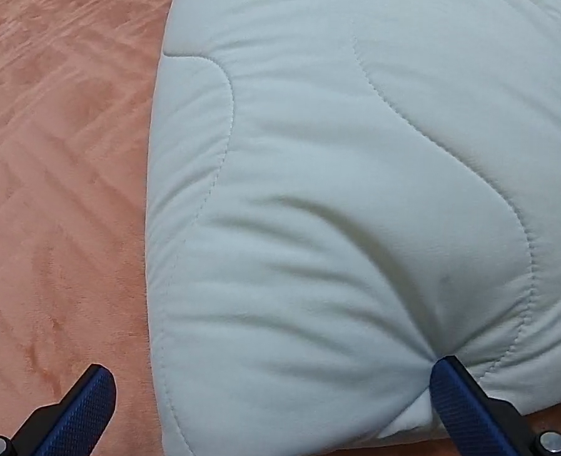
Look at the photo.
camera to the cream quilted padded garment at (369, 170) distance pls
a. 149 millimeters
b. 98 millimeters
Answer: b
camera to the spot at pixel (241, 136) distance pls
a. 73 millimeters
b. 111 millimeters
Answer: b
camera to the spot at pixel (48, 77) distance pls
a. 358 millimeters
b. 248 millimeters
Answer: b
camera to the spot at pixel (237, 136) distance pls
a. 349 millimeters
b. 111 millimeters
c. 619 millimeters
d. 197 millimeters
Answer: b
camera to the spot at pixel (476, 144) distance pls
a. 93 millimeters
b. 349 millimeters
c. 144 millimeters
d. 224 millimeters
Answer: a
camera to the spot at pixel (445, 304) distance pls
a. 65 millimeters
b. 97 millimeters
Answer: b
